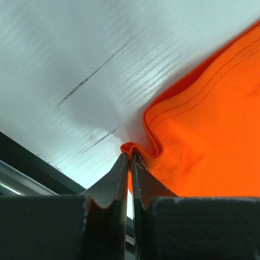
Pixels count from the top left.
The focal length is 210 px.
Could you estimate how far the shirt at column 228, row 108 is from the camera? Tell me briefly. It's about 6.1 in away.
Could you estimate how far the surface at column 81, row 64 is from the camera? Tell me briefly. It's about 4.9 in away.
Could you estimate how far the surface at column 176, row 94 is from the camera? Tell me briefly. It's about 5.7 in away.
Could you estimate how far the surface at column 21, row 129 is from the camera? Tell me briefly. It's about 5.6 in away.
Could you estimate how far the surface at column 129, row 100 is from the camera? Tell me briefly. It's about 5.6 in away.
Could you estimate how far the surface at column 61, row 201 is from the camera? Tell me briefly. It's about 1.2 in away.
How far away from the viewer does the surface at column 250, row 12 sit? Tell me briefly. 4.8 in from the camera.
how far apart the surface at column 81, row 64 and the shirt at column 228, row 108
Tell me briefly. Around 4.3 in, point to point.
